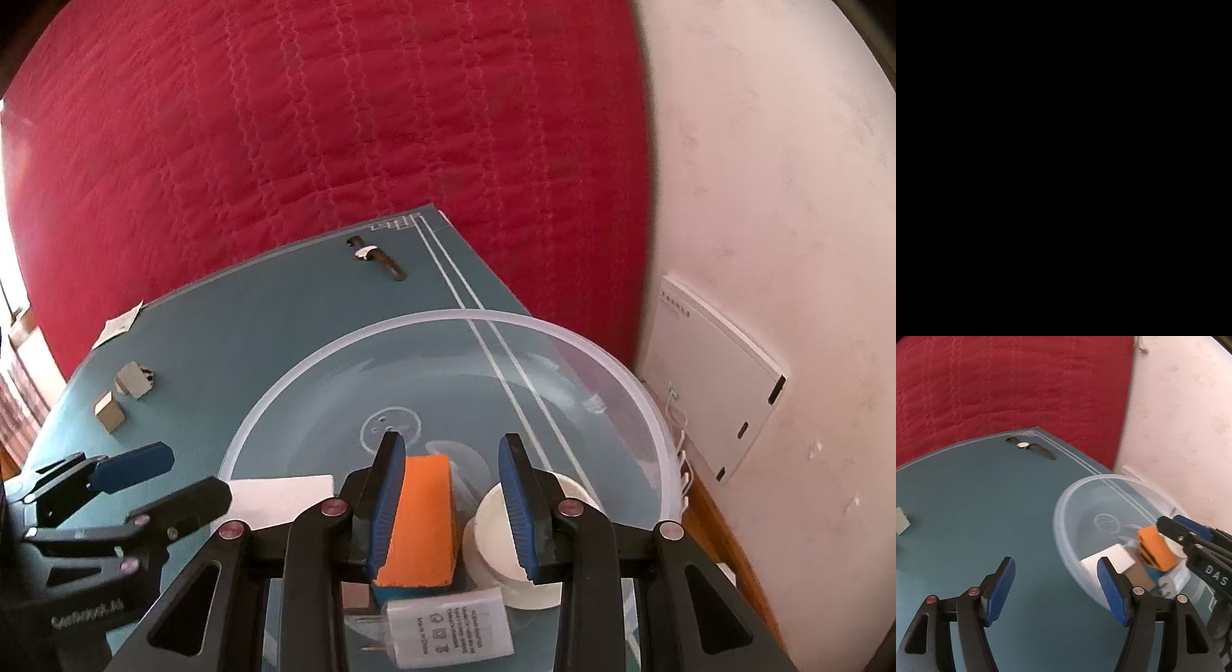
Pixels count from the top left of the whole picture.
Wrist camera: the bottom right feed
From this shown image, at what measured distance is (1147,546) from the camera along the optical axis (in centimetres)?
15.7

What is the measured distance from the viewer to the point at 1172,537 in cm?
13.0

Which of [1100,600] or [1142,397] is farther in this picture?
[1142,397]

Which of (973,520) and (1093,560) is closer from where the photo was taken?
(1093,560)

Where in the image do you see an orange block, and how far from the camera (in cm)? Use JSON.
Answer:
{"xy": [1155, 551], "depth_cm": 15.2}

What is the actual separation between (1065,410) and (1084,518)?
530mm

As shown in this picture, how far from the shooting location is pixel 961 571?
0.14 metres

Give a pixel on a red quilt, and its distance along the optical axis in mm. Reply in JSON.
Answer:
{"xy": [994, 388], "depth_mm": 383}

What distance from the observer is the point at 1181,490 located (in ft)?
2.01

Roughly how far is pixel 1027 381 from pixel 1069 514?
51.3 cm

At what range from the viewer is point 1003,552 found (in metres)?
0.17

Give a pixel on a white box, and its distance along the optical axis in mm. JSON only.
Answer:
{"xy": [1113, 556], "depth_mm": 149}

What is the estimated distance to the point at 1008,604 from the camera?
121mm

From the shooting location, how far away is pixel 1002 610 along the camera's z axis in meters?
0.12

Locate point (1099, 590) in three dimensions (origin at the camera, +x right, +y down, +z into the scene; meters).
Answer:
(0.029, 0.068, 0.112)

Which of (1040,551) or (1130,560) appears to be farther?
(1040,551)

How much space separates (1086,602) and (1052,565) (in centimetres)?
5.4

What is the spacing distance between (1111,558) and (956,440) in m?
0.55

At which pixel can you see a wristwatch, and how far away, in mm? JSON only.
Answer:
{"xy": [1027, 445], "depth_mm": 376}

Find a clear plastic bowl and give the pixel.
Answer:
(1082, 482)

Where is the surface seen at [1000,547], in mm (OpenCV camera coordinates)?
(-74, 49, 169)

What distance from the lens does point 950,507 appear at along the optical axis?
20.6 centimetres
